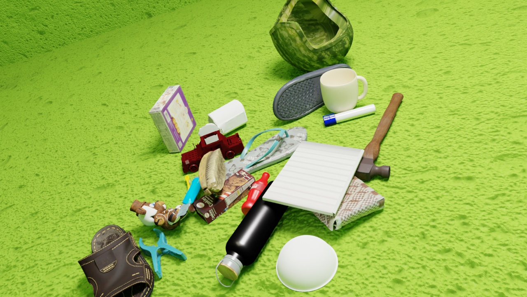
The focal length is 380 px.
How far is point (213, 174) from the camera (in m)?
0.85
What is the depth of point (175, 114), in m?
1.08
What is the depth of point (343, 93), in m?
0.96
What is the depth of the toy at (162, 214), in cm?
82.3
